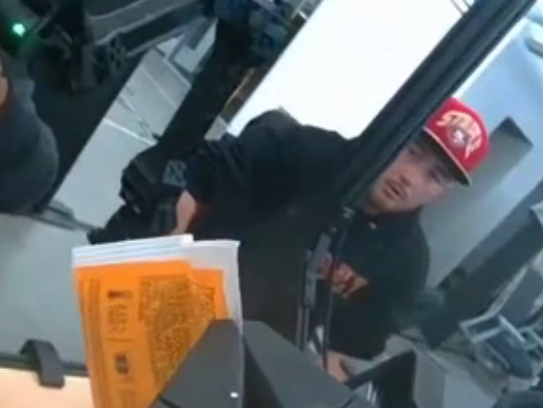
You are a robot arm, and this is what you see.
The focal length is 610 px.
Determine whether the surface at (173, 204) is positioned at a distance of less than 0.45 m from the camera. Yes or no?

no

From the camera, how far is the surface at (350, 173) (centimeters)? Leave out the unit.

63.9

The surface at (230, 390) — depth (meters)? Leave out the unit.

0.076

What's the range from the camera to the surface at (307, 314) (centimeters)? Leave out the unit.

63.3

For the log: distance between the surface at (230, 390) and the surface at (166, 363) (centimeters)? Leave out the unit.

4.5

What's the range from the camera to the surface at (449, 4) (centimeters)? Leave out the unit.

451.8

